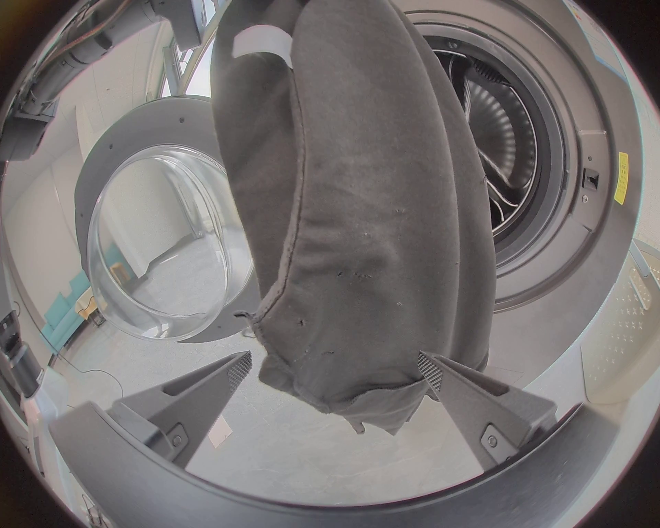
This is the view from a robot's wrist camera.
Pixel (178, 370) sits deeper in the scene than pixel (217, 200), by 32.4 cm.
Along the camera's viewing axis, pixel (172, 187) is 19.6 cm out.
Pixel (221, 201) sits 21.4 cm from the camera.
The vector from pixel (240, 340) to pixel (221, 201) has a length of 60.5 cm.
Seen from the camera, pixel (190, 171) lies at a depth of 19.7 cm.
Pixel (180, 182) is at a depth of 19.7 cm.
Pixel (240, 340) has a depth from the camera of 63.0 cm.
